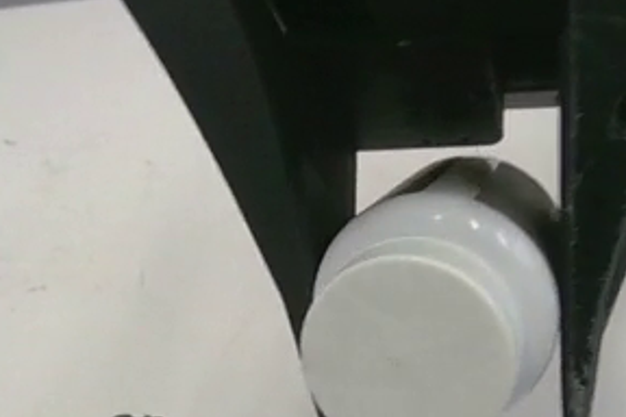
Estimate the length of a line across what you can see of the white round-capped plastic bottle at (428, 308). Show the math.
True span ~ 4.8 cm
Edges: (309, 308), (557, 308)
Span in pixels = 557 - 309 = 248 px
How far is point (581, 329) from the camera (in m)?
0.176
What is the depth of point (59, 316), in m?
0.473
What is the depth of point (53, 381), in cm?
44.6
